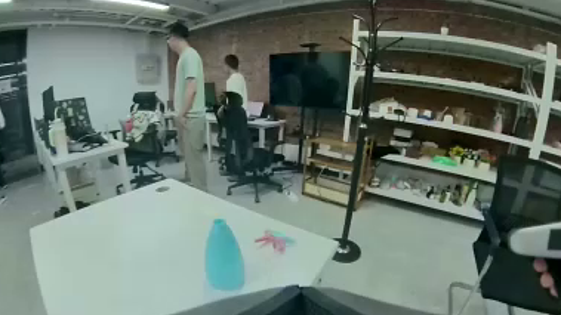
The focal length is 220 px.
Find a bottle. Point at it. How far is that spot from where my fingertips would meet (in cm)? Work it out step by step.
Where the fingertips would meet: at (311, 280), depth ~ 11.0 cm
Bottle: at (225, 253), depth ~ 40.6 cm
Ahead = object depth - fingertip depth = 40.6 - 11.0 = 29.6 cm
Right of the fingertips ~ -14.2 cm
Down from the fingertips ~ 9.2 cm
Straight-line distance = sqrt(ahead**2 + right**2 + down**2) = sqrt(29.6**2 + (-14.2)**2 + 9.2**2) = 34.1 cm
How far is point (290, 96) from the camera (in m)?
2.941
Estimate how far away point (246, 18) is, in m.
3.414
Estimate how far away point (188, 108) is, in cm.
186.8
